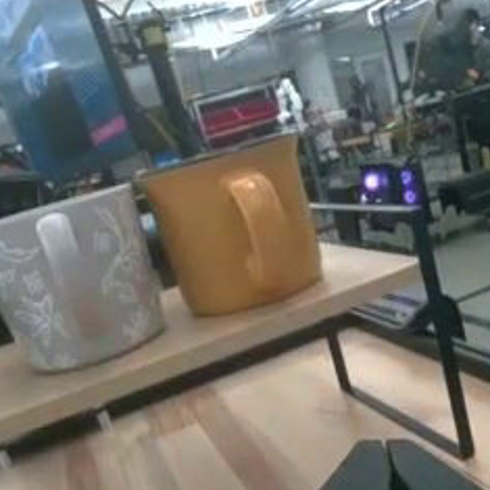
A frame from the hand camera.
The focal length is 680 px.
To place the glossy yellow-orange mug @ (228, 201) at the white mug @ (57, 253), which direction across the image would it travel, left or right? Answer in JSON. -> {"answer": "left"}
is the glossy yellow-orange mug @ (228, 201) less than 5 centimeters across
Answer in JSON. -> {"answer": false}
